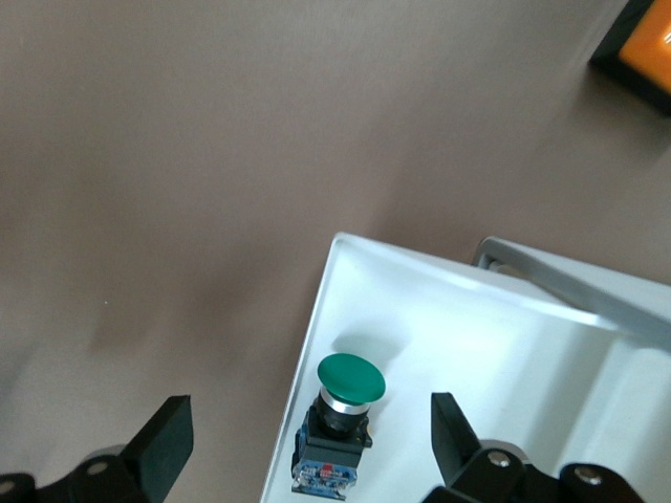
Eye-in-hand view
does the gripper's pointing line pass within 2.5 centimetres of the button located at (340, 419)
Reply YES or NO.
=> NO
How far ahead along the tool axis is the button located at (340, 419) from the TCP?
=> 52 millimetres.
